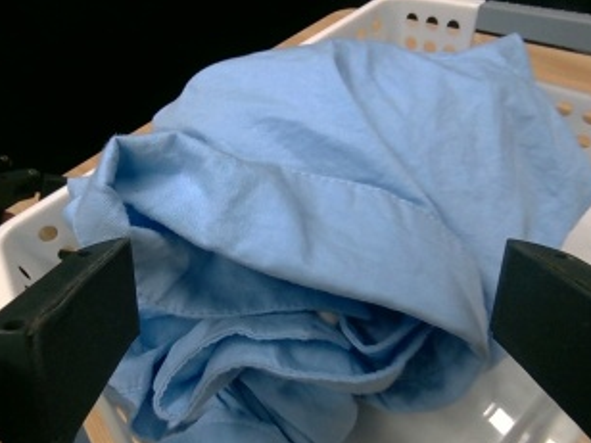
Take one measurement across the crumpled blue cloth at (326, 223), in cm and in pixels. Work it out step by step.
Actual span ~ 13.9 cm
Opposite edges: (251, 54), (410, 409)
Span in the image = sqrt((410 - 251)**2 + (409 - 54)**2) = 389 px
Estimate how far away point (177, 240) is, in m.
0.093
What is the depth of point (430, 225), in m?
0.114
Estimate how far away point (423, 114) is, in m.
0.143
